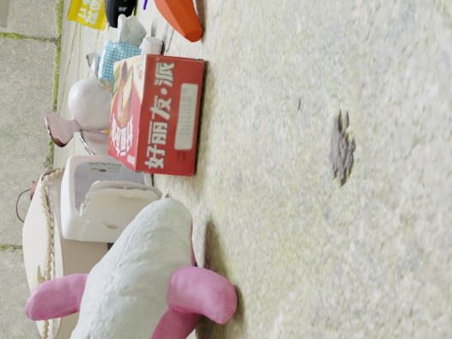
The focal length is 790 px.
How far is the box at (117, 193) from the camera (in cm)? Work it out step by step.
Edges: (60, 196), (162, 196)
Real span ≈ 11.9 cm
Span in the image = 162 - 60 = 102 px
Depth = focal length × real span / span in the image = 790 × 11.9 / 102 = 92.2 cm
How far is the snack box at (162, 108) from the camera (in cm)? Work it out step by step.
Edges: (161, 54), (149, 173)
Real span ≈ 12.8 cm
Span in the image = √((161 - 149)² + (173 - 54)²) = 120 px
Depth = focal length × real span / span in the image = 790 × 12.8 / 120 = 84.3 cm
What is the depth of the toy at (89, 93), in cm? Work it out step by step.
Edges: (134, 17), (89, 153)
Real span ≈ 19.4 cm
Span in the image = √((134 - 89)² + (153 - 17)²) = 143 px
Depth = focal length × real span / span in the image = 790 × 19.4 / 143 = 107.2 cm
